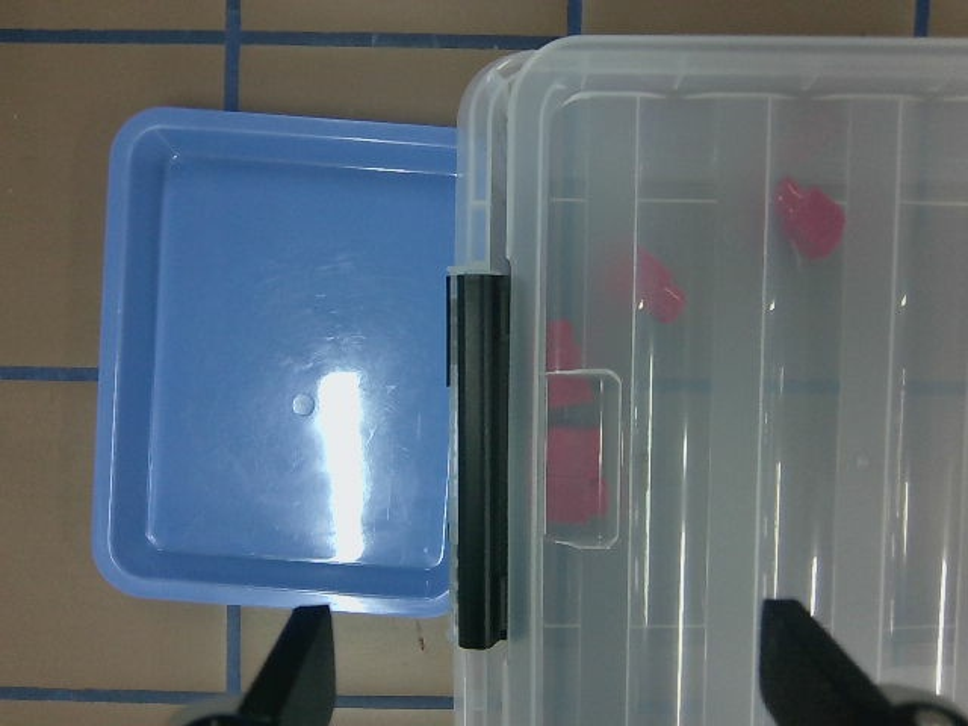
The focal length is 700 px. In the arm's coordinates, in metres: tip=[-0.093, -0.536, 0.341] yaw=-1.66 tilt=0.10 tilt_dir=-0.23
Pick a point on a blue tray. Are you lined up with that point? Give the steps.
Blue tray: at (269, 472)
Spot straight below the gripper: (512, 484)
Offset right in the image ≈ -0.167 m
Offset up in the image ≈ -0.021 m
Image right, in the arm's axes = (cos(yaw), sin(yaw)) = (cos(-1.66), sin(-1.66)) = (-0.089, -0.996)
Image up, in the arm's axes = (-sin(yaw), cos(yaw)) = (0.996, -0.089)
Move = offset right · image right + offset up · image up = -0.167 · (-0.089, -0.996) + (-0.021) · (0.996, -0.089) = (-0.006, 0.168) m
Target = tip + move = (-0.093, -0.536) + (-0.006, 0.168) = (-0.099, -0.368) m
Distance to move = √((-0.006)² + 0.168²) = 0.168 m
Lined up (within 0.02 m)? 0.168 ≥ 0.02, so no
